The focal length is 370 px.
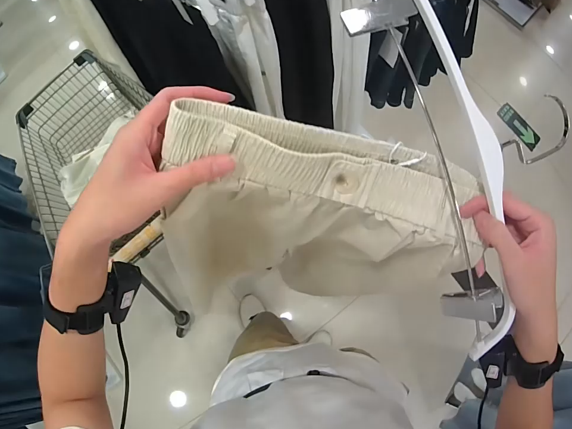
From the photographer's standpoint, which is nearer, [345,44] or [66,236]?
[66,236]

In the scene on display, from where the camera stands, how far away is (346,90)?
0.818 meters

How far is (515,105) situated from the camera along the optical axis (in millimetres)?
2097

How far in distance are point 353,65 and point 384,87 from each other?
0.286 meters

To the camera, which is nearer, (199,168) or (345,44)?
(199,168)

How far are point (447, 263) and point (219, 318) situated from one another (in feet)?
4.210

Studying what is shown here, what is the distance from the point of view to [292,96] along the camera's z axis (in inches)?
26.28

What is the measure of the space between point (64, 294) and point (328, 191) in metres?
0.246

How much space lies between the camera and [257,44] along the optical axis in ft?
1.630

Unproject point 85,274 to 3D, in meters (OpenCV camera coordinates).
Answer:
(-0.170, 0.051, 0.276)

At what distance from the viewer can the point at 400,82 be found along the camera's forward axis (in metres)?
0.961

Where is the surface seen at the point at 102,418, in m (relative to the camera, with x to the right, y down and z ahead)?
(-0.205, 0.239, 0.337)

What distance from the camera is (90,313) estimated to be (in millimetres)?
302

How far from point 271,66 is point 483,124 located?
36.2 centimetres

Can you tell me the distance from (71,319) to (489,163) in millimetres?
394

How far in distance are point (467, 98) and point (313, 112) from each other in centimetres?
51.5

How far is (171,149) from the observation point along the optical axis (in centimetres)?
26.1

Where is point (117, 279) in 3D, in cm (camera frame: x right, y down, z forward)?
(-16.9, 6.6, 33.8)

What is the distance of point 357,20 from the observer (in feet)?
0.859

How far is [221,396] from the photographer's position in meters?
0.530
